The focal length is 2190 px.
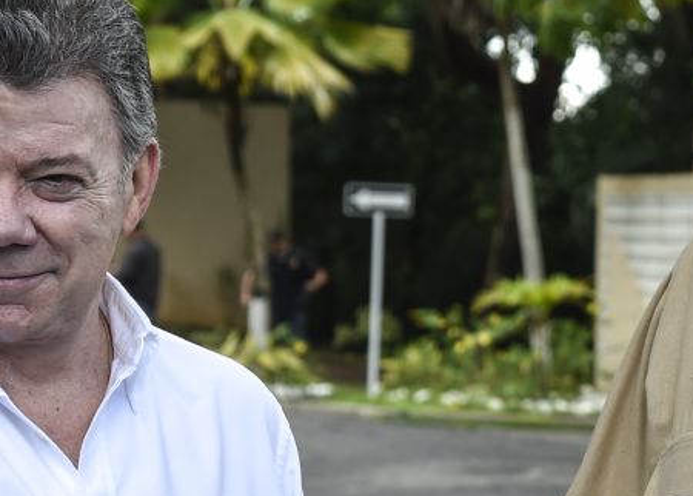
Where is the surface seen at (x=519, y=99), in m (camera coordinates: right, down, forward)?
(2.28, -1.96, 28.87)

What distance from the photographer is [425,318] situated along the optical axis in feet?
82.6

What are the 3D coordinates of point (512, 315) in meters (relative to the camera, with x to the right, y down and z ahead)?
(2.13, 0.86, 28.17)

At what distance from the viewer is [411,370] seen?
24443mm

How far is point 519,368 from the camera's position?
2352cm

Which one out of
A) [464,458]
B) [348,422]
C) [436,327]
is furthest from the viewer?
[436,327]

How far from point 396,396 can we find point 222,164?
9776 millimetres

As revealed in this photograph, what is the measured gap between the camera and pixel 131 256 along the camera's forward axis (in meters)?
17.0

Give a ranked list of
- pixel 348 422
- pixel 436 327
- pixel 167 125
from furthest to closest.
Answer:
pixel 167 125
pixel 436 327
pixel 348 422

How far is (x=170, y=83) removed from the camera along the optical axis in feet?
108

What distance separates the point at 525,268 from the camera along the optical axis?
85.0 ft

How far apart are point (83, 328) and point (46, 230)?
196 mm

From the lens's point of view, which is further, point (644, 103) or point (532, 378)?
point (644, 103)

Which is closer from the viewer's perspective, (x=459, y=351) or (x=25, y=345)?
(x=25, y=345)

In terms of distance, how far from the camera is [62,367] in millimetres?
3002

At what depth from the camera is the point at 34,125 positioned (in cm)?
288

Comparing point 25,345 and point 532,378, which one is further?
point 532,378

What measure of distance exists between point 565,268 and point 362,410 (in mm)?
9056

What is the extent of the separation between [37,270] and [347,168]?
31390 mm

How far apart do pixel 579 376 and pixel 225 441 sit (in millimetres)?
20681

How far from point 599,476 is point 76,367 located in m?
0.80

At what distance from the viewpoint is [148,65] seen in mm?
3090

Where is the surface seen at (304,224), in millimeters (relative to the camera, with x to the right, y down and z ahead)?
(-663, -373, 34870)
